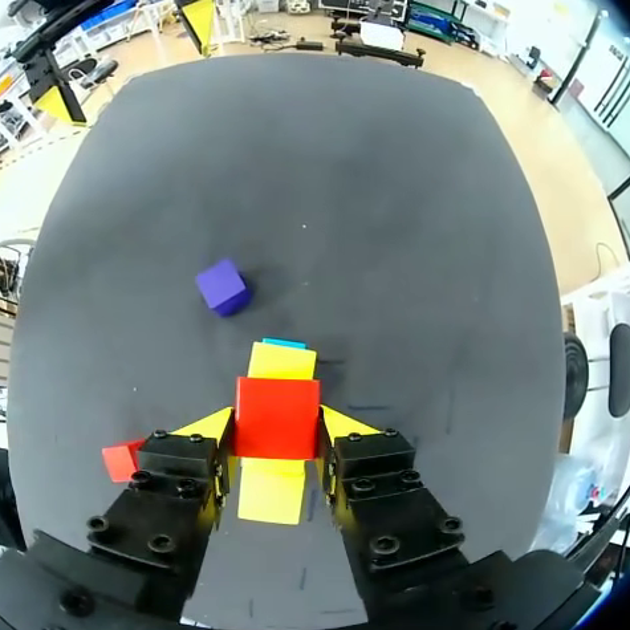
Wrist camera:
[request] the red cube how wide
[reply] 3.1 cm
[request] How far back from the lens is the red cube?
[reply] 9.9 cm
